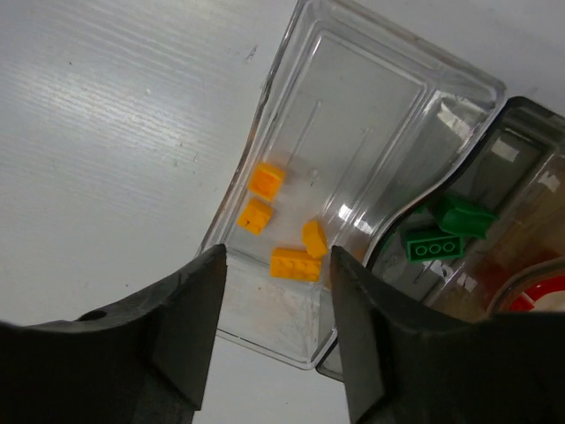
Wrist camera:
> If the green lego at pixel (426, 245) were pushed toward the right edge of the photo, would it get horizontally farther from the orange lego at pixel (289, 264)?
Yes.
> Suppose the image is rotated so its right edge becomes the top edge. Would the orange lego at pixel (289, 264) be below or above the green lego at pixel (426, 245)?
Below.
